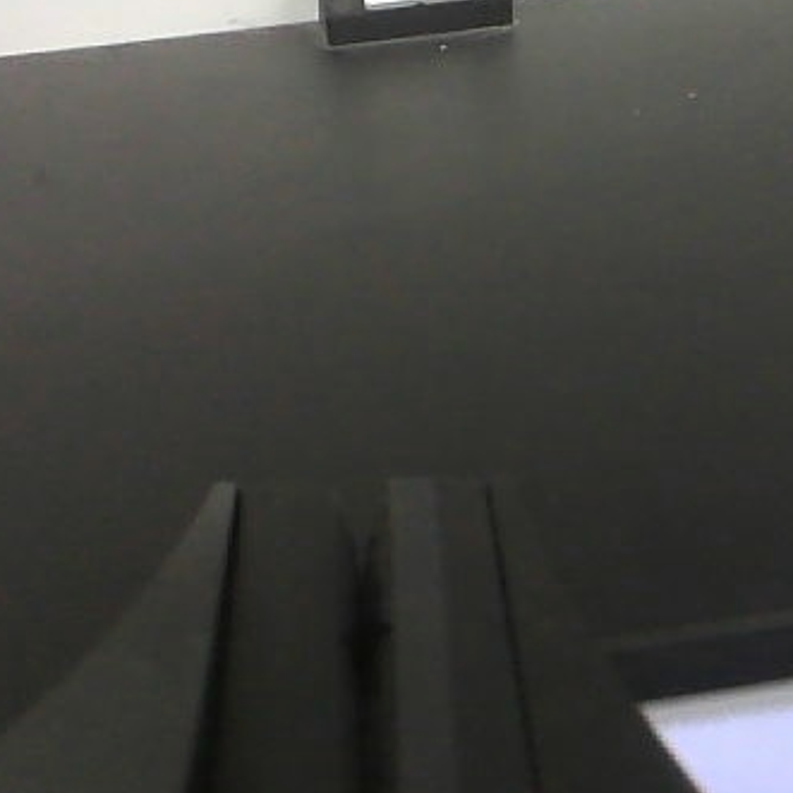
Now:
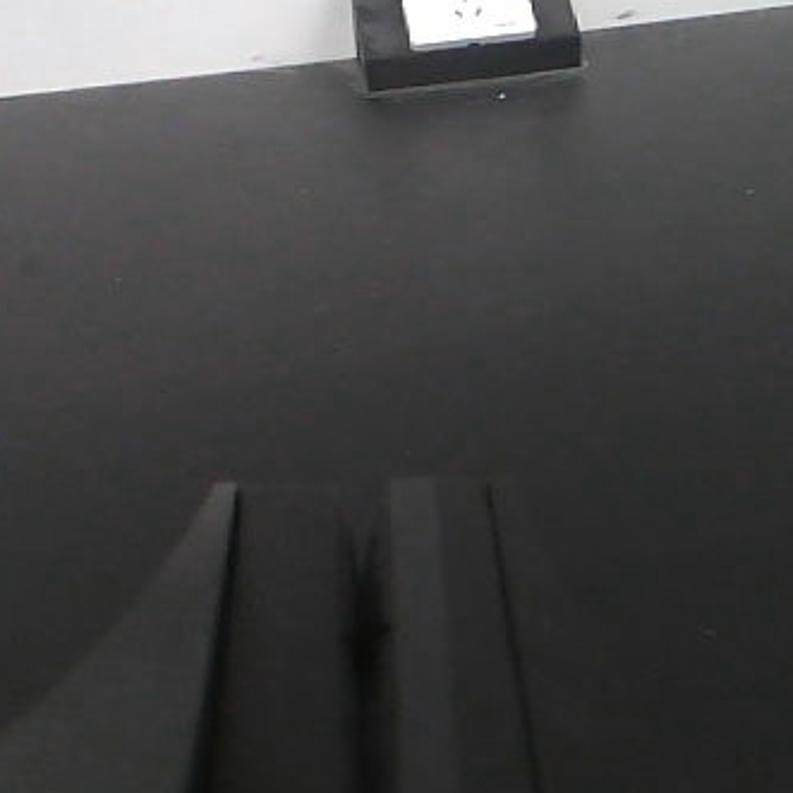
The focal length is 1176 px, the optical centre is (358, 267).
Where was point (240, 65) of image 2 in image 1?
[218, 27]
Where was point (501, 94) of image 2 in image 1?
[443, 46]
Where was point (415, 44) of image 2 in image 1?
[369, 4]
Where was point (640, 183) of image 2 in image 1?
[551, 109]
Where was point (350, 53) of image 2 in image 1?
[314, 15]
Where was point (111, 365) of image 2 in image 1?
[118, 244]
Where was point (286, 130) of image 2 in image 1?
[258, 77]
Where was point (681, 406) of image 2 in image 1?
[561, 256]
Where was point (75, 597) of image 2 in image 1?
[101, 384]
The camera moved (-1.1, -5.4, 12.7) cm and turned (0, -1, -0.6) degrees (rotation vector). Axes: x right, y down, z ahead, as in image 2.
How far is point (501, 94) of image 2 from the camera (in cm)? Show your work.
In image 1: (443, 46)
Lens distortion: small
Corrected for the turn = (443, 46) rotated by (0, 1, 0.6) degrees = (466, 47)
Parallax in y = 47 − 94 = -47 px
Pixels from centre = 47 − 267 = -220 px
Depth = (focal length × move down − pixels from centre × move ahead) ÷ parallax = (1176 × (-5.4) − (-220) × 12.7) ÷ (-47) = (-6350.4 − (-2794)) ÷ (-47) = -3556.4 ÷ (-47) = 75.7 cm
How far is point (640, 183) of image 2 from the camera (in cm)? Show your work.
In image 1: (551, 109)
Lens distortion: small
Corrected for the turn = (551, 109) rotated by (0, 1, 0.6) degrees = (574, 111)
Parallax in y = 111 − 183 = -72 px
Pixels from centre = 111 − 267 = -156 px
Depth = (focal length × move down − pixels from centre × move ahead) ÷ parallax = (1176 × (-5.4) − (-156) × 12.7) ÷ (-72) = (-6350.4 − (-1981.2)) ÷ (-72) = -4369.2 ÷ (-72) = 60.7 cm
